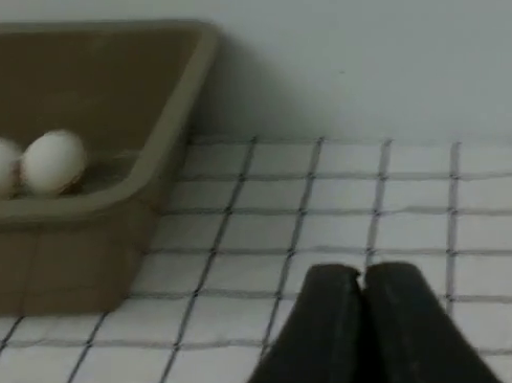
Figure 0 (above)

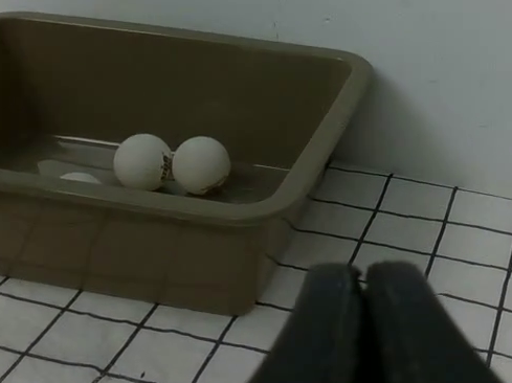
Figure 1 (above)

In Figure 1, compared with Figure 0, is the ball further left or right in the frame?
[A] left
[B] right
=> B
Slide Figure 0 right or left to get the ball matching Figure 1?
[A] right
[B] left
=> A
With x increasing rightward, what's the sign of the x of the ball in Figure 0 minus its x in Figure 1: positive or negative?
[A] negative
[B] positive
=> A
